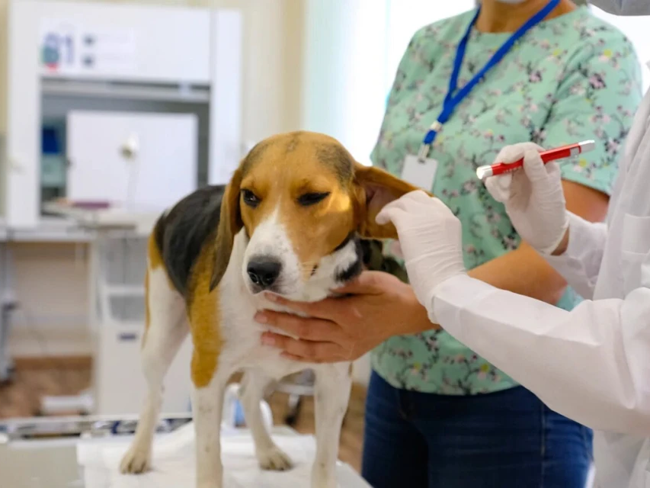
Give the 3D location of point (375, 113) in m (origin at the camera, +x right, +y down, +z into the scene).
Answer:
(0.28, -0.73, 4.58)

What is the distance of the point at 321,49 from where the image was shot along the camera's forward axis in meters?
5.48

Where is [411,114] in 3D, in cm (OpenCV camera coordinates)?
(16, -24, 151)

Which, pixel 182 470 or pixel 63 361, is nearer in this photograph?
pixel 182 470

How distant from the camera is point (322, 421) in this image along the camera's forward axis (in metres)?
1.31

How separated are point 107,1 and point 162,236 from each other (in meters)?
4.88

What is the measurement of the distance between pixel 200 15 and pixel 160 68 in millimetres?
464

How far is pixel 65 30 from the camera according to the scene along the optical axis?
548cm

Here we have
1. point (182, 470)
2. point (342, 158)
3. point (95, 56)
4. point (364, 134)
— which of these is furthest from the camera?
point (95, 56)

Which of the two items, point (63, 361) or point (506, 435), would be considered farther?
point (63, 361)

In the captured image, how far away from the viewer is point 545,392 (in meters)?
0.87

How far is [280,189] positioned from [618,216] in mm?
445

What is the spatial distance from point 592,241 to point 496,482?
1.39 feet

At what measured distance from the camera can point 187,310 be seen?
1.36 meters

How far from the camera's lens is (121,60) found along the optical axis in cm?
560

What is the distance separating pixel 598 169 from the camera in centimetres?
131

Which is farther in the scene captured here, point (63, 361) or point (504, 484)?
point (63, 361)

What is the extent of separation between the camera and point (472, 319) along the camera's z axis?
2.96 feet

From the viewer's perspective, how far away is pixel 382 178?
1192 mm

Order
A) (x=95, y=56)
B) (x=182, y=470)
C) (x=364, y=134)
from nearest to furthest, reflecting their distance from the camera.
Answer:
1. (x=182, y=470)
2. (x=364, y=134)
3. (x=95, y=56)

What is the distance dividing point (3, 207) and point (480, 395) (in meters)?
5.10

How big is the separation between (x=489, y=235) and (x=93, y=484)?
0.78 m

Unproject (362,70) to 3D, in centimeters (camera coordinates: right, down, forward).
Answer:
(22, -102, 483)
